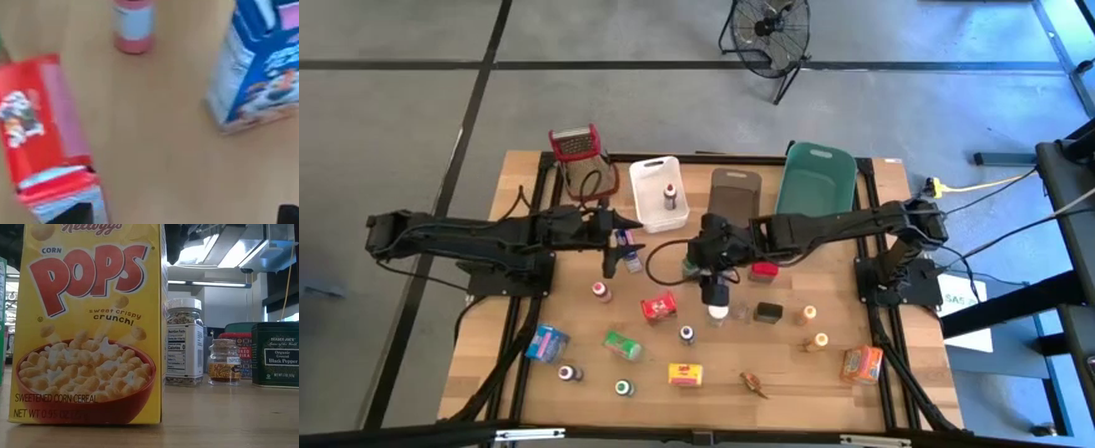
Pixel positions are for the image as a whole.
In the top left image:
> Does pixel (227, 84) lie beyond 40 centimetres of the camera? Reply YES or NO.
NO
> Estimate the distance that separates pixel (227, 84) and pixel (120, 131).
9.8 centimetres
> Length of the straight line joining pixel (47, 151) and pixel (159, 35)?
22.3 centimetres
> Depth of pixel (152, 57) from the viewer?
37.2 centimetres
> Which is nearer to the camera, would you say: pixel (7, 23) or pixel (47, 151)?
pixel (47, 151)
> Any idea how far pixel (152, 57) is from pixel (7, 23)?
14.0 centimetres
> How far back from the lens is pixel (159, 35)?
38.4 centimetres
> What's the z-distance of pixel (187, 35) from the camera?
38.5 centimetres
